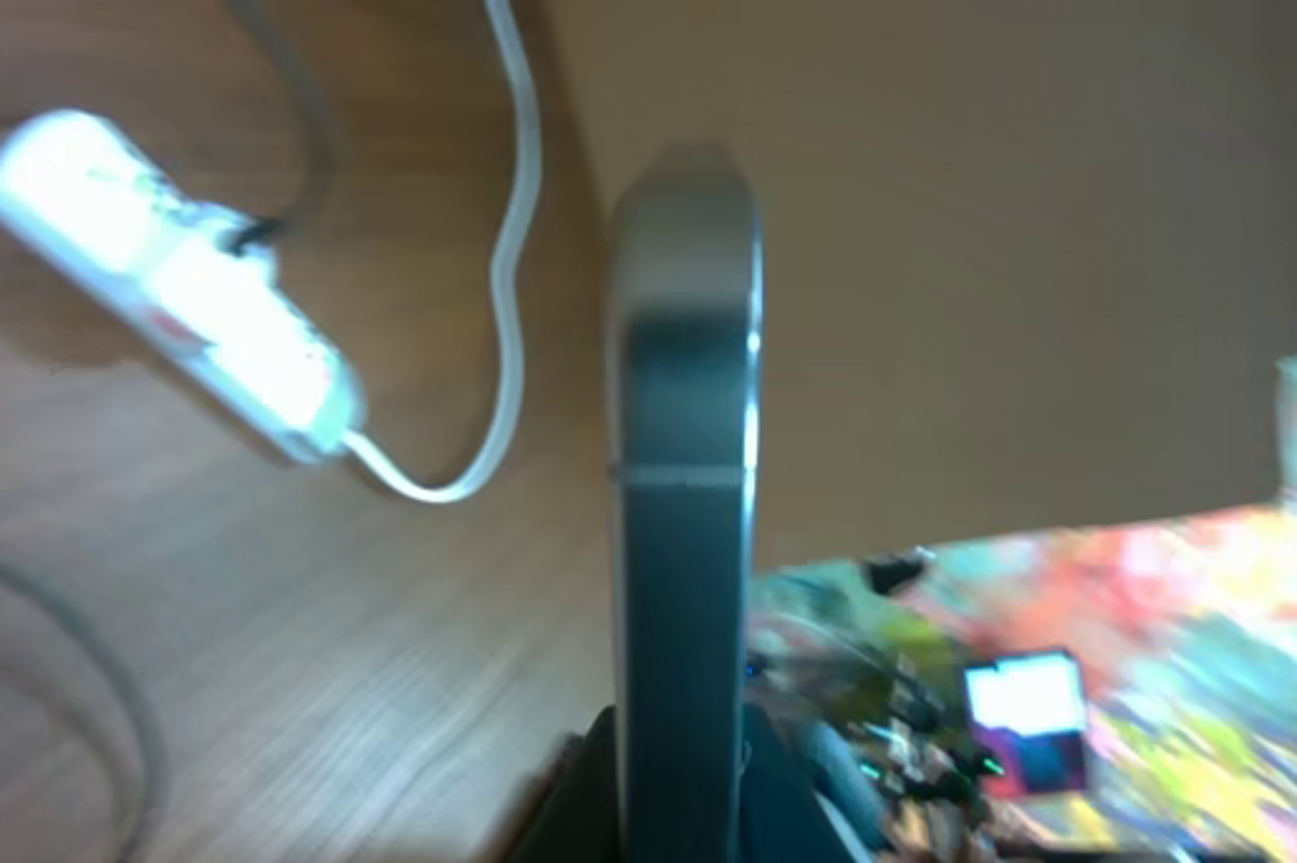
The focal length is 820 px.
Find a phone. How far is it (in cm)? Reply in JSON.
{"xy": [1025, 690], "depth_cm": 238.4}
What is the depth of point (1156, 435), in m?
0.849
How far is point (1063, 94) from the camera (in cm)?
76.1
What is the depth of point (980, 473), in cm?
90.9
